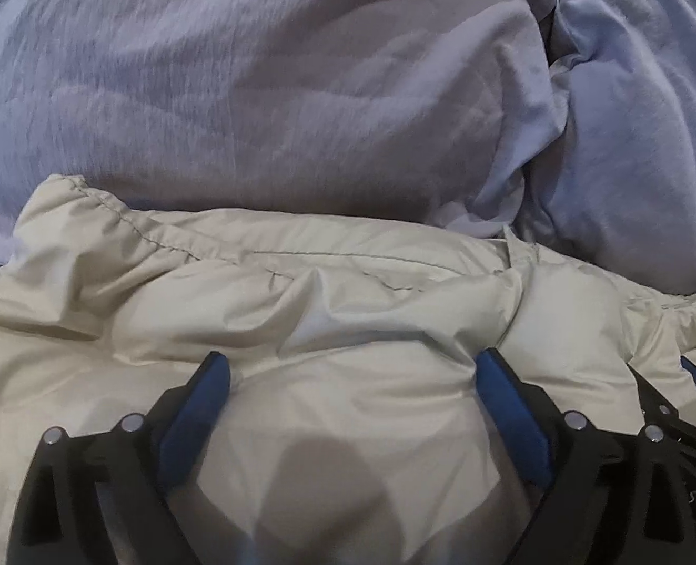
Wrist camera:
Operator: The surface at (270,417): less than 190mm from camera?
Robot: Yes.
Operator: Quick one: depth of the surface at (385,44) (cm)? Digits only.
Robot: 15.0
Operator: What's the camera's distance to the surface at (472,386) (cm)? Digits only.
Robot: 11.0
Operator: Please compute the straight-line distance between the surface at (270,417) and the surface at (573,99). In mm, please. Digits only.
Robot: 249
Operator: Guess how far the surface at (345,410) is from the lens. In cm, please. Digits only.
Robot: 10.0
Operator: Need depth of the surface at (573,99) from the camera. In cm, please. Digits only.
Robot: 15.2
